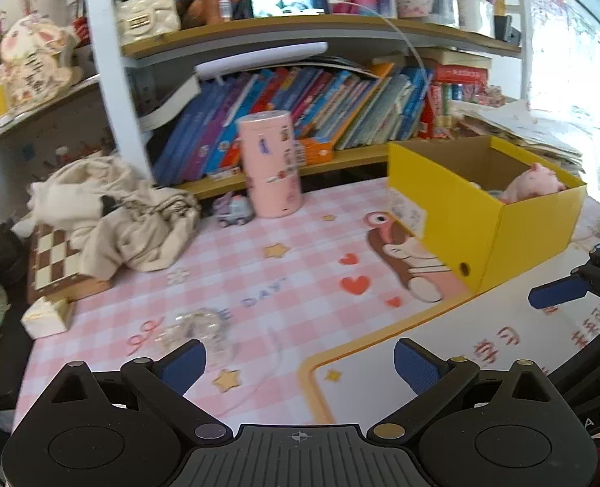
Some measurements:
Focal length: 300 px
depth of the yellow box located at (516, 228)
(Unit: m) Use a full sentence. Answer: The distance between the lens and the yellow box located at (516, 228) is 0.27 m.
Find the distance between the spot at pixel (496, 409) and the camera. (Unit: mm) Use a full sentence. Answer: The range from the camera to the spot at pixel (496, 409) is 57 mm.
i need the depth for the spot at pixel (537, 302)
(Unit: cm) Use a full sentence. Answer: The range from the camera to the spot at pixel (537, 302) is 19 cm.
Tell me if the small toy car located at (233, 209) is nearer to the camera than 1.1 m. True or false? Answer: true
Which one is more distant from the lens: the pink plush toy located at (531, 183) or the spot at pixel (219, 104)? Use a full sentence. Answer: Out of the pink plush toy located at (531, 183) and the spot at pixel (219, 104), the one further from the camera is the spot at pixel (219, 104).
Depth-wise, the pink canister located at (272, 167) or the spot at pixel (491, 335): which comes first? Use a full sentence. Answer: Comparing how far the pink canister located at (272, 167) and the spot at pixel (491, 335) are from the camera, the nearer is the spot at pixel (491, 335).
